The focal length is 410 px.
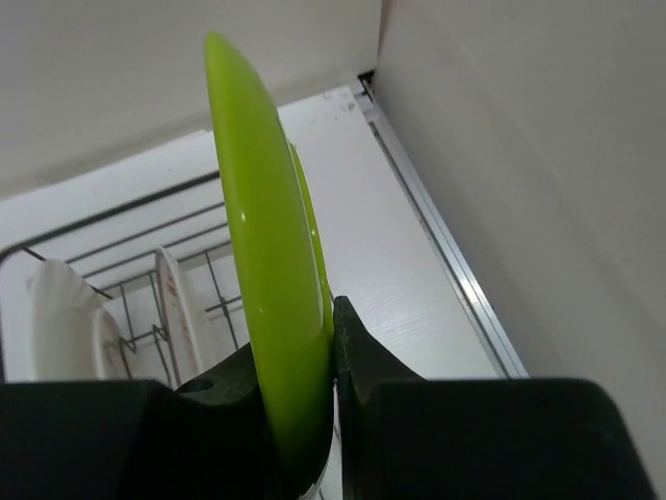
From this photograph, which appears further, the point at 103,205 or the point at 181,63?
the point at 103,205

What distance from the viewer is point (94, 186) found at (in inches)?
18.79

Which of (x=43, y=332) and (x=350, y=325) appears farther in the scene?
(x=43, y=332)

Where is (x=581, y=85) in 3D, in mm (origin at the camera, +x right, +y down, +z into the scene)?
(149, -101, 247)

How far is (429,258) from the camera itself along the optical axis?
434 mm

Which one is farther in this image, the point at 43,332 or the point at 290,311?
the point at 43,332

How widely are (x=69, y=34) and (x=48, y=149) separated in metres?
0.149

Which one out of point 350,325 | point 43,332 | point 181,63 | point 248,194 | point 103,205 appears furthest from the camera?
point 103,205

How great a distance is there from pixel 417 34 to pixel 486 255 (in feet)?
0.771

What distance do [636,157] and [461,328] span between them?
0.224m

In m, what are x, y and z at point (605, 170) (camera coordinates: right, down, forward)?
(0.168, -0.051, 0.254)

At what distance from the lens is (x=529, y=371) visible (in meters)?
0.410

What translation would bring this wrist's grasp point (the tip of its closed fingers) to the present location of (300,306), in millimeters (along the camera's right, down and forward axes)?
(-2, -8, -63)

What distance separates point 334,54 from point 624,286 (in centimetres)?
39.0

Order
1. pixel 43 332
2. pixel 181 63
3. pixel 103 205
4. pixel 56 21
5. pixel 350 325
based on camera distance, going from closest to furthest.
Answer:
pixel 350 325, pixel 43 332, pixel 56 21, pixel 181 63, pixel 103 205

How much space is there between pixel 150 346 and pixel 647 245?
1.373 feet

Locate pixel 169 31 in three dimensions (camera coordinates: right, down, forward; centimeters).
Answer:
(-15.6, -20.8, 38.4)

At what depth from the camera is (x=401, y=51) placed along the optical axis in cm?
45.6

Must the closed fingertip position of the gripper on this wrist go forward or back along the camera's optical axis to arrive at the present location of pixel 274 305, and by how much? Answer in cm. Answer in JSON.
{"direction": "back", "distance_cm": 6.8}

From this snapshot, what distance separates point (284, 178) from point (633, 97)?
0.735 ft

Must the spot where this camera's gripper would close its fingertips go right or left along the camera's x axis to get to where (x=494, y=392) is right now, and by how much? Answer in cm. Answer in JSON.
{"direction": "right", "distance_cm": 1.8}

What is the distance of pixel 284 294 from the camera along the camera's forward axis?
8.3cm

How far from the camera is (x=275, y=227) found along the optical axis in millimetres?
84

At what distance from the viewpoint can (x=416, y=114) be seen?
475mm

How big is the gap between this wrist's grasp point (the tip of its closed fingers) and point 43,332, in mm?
173

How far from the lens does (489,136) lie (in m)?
0.359

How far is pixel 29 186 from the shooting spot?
1.580ft
